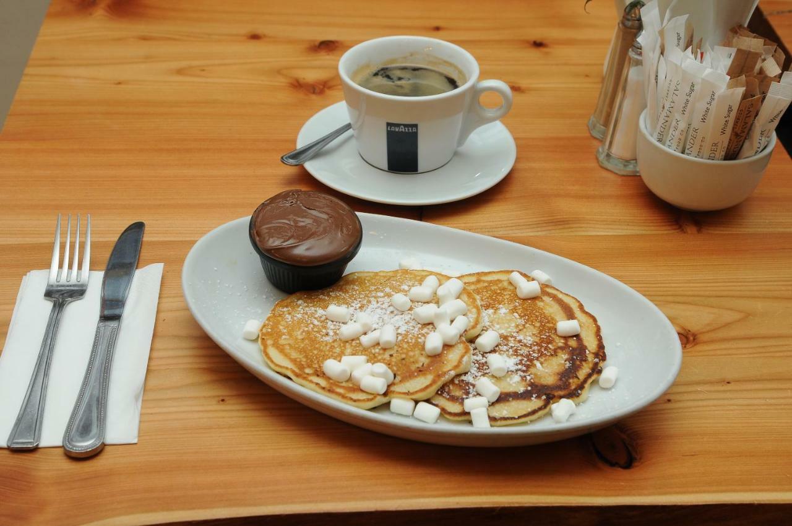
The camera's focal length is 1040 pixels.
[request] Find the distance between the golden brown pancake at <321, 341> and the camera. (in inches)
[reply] 24.0 in
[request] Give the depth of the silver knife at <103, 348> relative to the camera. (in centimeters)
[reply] 61.8 cm
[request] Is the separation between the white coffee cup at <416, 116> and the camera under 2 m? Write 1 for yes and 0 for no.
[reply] 1
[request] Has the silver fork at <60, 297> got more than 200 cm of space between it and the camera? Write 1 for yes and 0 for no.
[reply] 0
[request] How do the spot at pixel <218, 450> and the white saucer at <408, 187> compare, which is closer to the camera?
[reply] the spot at pixel <218, 450>
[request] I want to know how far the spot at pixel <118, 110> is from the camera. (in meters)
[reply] 0.838 m
